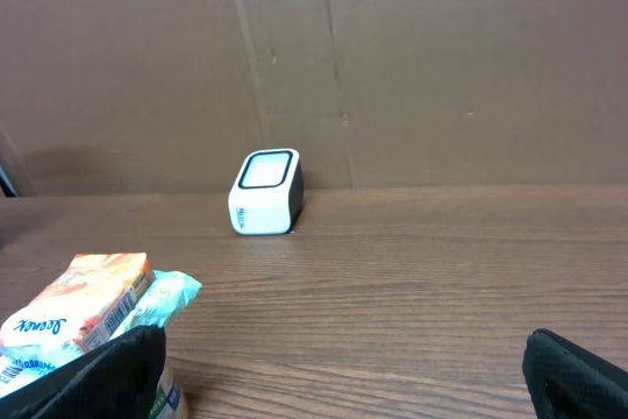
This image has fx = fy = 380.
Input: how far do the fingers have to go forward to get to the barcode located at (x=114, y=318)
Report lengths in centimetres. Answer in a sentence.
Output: Along where the gripper points, the separation between its tips and the barcode located at (x=114, y=318) is 10.4 cm.
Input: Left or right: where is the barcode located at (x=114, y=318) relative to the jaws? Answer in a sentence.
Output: To reach the barcode located at (x=114, y=318), the hand has to go left.
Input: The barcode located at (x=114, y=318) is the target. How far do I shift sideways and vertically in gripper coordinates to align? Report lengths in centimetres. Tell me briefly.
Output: Move the gripper 13.9 cm left and 8.2 cm down.
